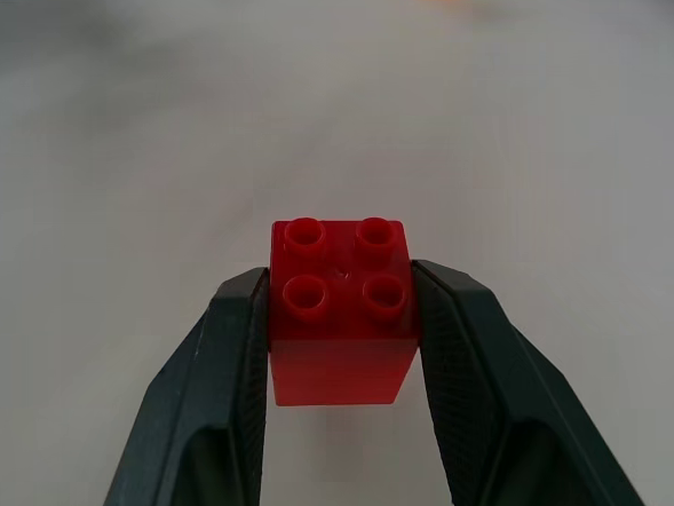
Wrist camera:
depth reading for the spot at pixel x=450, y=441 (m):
0.07
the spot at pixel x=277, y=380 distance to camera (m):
0.10
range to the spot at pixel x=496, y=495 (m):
0.06
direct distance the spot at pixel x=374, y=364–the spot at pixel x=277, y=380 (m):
0.02
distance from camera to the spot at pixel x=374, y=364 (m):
0.09
